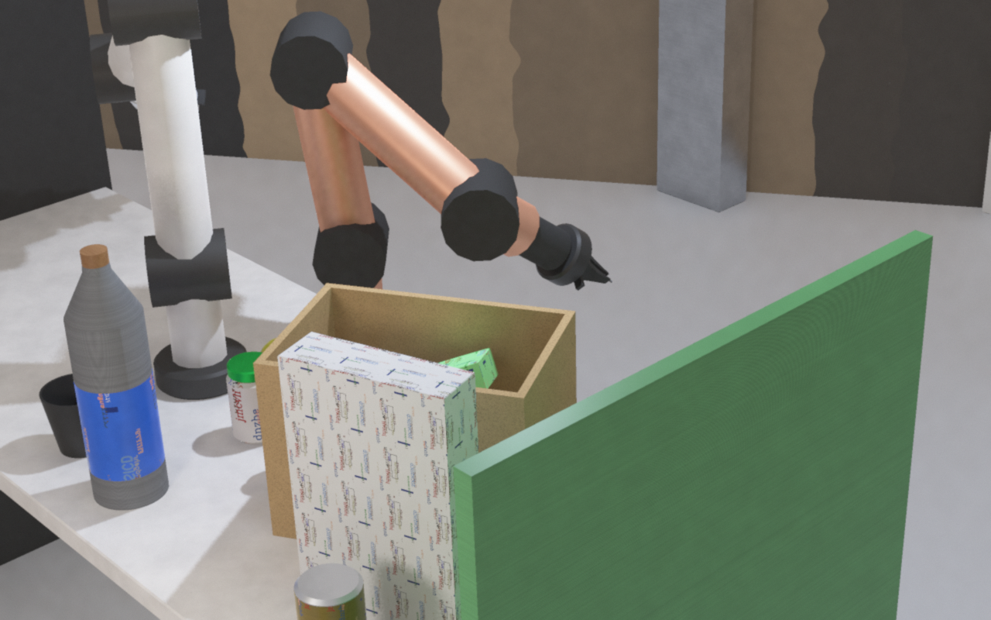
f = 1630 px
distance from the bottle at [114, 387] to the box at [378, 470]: 0.40 meters
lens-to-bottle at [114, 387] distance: 1.82 meters
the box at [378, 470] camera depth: 1.58 meters
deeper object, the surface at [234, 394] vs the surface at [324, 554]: the surface at [234, 394]
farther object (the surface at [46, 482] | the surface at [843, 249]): the surface at [843, 249]
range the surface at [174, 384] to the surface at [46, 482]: 0.23 meters
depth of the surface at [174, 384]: 2.10 meters
